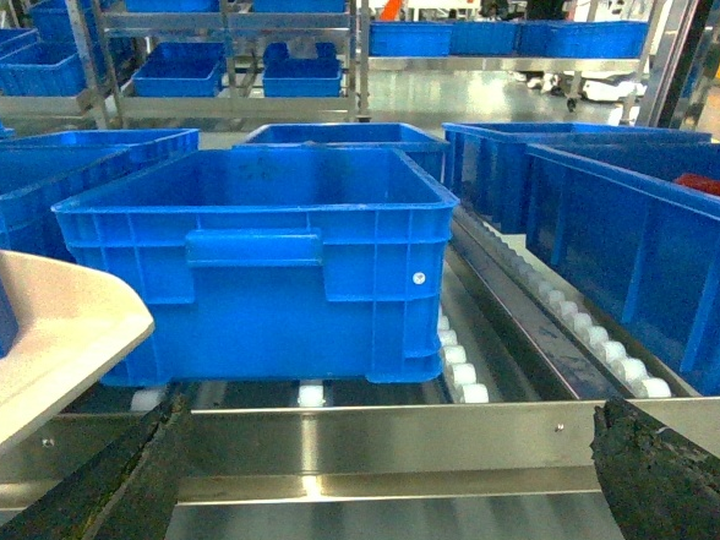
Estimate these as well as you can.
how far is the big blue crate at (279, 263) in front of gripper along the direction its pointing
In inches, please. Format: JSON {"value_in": 10.4}
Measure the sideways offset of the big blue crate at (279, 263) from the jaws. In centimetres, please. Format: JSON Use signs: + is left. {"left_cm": 6.3}
